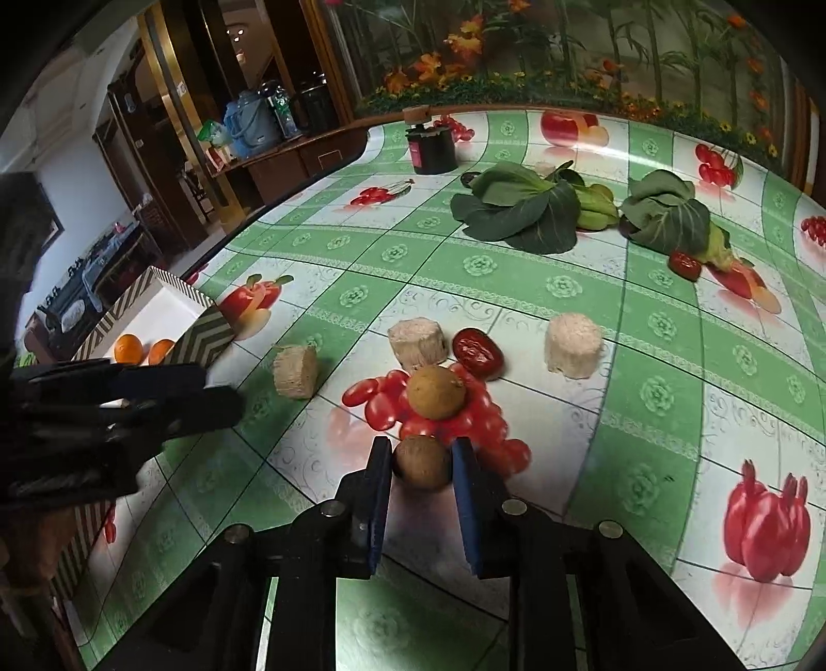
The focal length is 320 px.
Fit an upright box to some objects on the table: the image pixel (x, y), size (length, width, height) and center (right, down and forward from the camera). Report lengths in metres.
- beige cylindrical piece: [573, 342], [0.027, 0.025, 0.020], [0.075, 0.006, 0.138] m
- red dried date: [478, 353], [0.025, 0.016, 0.019], [0.031, 0.011, 0.147] m
- beige cylindrical piece: [295, 369], [0.024, 0.018, 0.024], [-0.060, 0.021, 0.160] m

